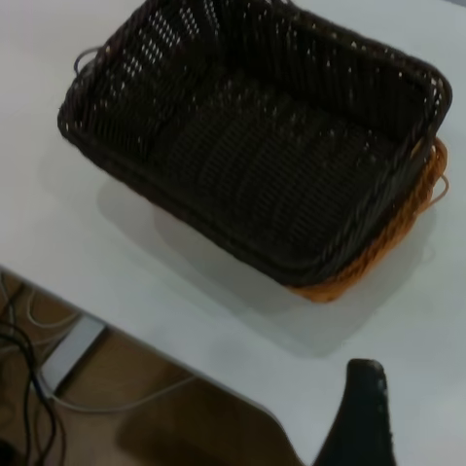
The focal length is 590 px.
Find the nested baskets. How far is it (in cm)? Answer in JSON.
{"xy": [263, 156], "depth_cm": 58.1}
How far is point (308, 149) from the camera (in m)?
0.578
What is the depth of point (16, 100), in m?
0.701
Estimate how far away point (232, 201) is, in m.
0.563
